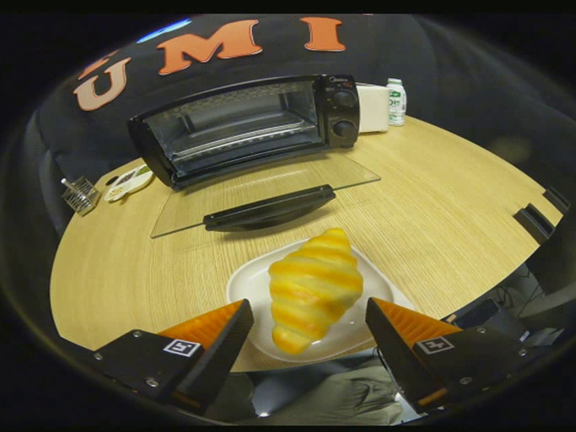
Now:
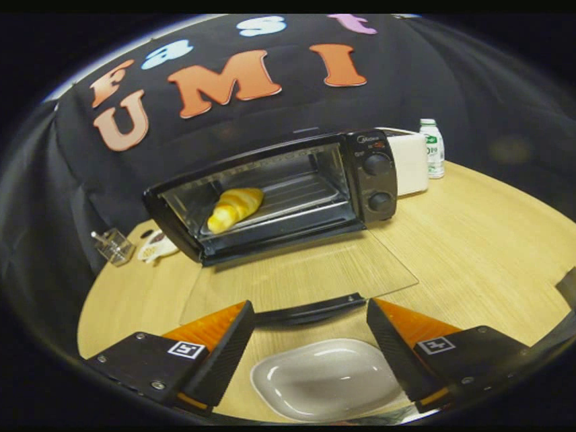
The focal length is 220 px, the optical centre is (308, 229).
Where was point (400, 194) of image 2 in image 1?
[362, 131]
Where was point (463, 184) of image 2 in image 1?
[421, 132]
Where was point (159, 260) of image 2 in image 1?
[127, 197]
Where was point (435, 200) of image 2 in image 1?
[393, 139]
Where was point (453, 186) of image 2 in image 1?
[411, 132]
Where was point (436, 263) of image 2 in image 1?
[393, 181]
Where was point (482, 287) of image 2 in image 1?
[437, 202]
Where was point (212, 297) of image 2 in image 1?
[183, 216]
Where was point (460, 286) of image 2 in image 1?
[417, 199]
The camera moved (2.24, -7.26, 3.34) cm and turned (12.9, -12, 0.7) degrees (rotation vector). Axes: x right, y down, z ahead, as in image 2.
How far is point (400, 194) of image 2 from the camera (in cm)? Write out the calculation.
Same point in image 1: (362, 131)
Lens distortion: too large to triangulate
Estimated depth ≈ 42.7 cm
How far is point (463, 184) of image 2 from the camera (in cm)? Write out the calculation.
Same point in image 1: (421, 132)
Lens distortion: too large to triangulate
Estimated depth ≈ 46.0 cm
